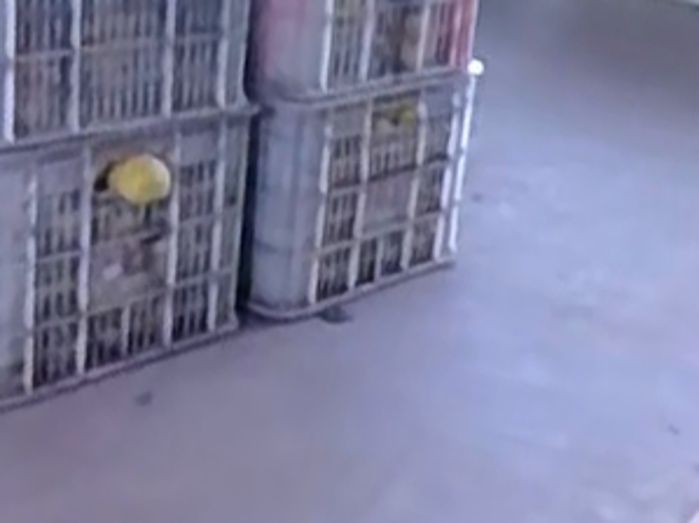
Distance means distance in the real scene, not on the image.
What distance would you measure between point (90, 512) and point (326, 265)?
17.55 inches

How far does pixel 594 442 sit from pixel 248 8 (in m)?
0.569

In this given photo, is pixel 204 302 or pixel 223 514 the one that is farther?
pixel 204 302

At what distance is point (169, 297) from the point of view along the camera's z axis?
1596 millimetres

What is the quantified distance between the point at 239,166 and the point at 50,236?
0.215 m

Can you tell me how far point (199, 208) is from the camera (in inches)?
61.34

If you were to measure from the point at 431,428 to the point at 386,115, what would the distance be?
399 mm

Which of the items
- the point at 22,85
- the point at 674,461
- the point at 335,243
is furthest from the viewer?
the point at 335,243

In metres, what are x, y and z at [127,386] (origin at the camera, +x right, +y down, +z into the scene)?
(-0.216, 0.123, 1.541)

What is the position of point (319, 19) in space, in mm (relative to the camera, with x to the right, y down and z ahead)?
(-31, -251, 1565)

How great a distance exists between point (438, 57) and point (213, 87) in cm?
28.6

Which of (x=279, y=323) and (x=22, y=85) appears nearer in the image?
(x=22, y=85)

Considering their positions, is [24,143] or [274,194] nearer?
[24,143]

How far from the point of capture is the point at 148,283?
1578 mm

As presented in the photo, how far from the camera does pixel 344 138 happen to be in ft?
5.448

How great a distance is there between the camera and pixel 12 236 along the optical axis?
1.467 metres

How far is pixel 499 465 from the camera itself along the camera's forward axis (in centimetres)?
148.8

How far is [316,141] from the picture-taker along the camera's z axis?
5.380 feet

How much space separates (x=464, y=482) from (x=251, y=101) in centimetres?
45.0

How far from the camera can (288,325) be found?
5.526 ft

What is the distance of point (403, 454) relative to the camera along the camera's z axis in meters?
1.456

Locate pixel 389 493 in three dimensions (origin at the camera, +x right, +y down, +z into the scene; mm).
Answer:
(38, 216, 1421)

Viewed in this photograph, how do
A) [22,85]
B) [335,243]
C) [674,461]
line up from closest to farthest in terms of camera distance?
[22,85]
[674,461]
[335,243]
